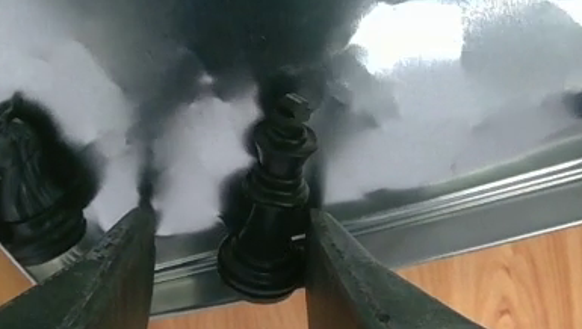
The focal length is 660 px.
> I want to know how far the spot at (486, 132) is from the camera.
0.138 meters
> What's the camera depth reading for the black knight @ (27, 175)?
0.132 meters
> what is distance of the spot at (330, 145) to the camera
0.137 meters
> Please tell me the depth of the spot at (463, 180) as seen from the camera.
0.145 meters
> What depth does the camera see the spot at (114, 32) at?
0.121 meters
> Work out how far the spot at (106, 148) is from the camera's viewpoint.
0.136 meters
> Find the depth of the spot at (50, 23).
0.119 meters
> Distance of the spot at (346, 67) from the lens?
0.127 meters
